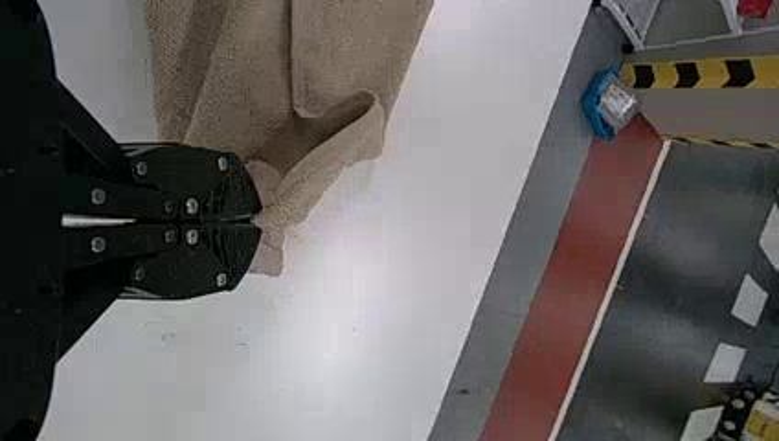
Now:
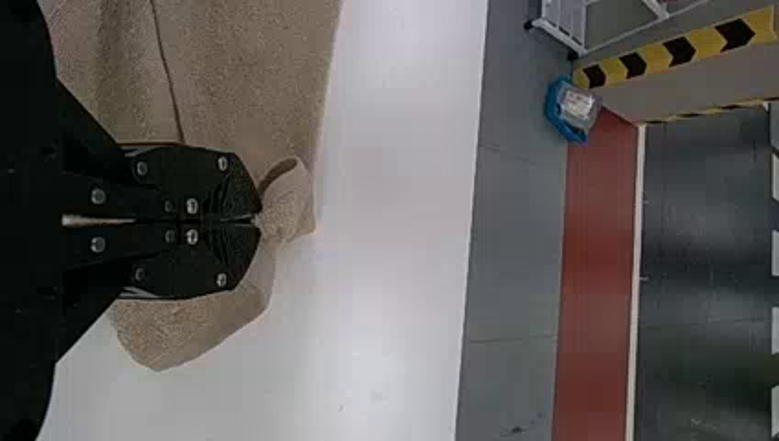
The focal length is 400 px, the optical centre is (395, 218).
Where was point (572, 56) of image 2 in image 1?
[628, 48]
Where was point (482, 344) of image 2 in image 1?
hidden
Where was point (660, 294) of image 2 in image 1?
[628, 305]
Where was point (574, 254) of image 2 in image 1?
[564, 247]
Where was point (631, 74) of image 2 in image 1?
[680, 84]
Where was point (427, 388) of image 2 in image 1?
[435, 338]
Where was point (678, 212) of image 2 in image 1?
[671, 234]
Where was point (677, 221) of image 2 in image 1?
[666, 242]
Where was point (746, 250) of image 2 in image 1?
[717, 285]
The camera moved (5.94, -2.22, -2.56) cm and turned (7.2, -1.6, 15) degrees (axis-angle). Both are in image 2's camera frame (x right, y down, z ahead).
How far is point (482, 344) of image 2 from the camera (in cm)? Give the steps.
Match in image 1: hidden, so can't triangulate
Depth ≈ 165.8 cm
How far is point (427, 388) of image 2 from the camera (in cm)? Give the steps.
Match in image 1: (435, 338)
Lens distortion: small
With the camera's turn undone = (435, 338) rotated by (-7.2, 1.6, -15) degrees = (486, 378)
Parallax in x = 486 - 427 = 59 px
Pixels from centre = 486 - 395 = 91 px
Depth = (focal length · move right - pixels from centre · move ahead) / parallax = (400 · 5.94 - 91 · (-2.56)) / 59 = (2376 - (-232.96)) / 59 = 2608.96 / 59 = 44.2 cm
